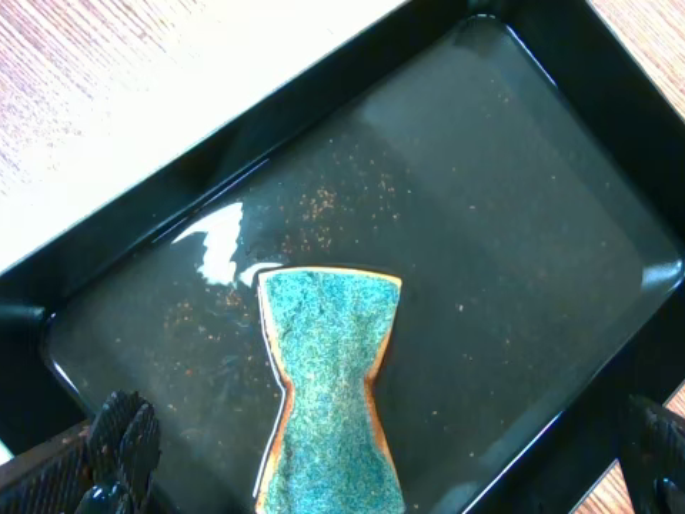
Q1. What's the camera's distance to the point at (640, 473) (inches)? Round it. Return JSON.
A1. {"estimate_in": 3}

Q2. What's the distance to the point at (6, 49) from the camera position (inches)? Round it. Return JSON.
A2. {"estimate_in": 8}

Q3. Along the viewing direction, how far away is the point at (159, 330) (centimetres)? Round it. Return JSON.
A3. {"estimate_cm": 19}

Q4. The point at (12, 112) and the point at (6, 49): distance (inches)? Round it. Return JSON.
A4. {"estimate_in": 1}

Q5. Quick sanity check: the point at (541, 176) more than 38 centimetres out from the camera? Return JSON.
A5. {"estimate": false}

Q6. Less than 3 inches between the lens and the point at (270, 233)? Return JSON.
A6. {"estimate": false}

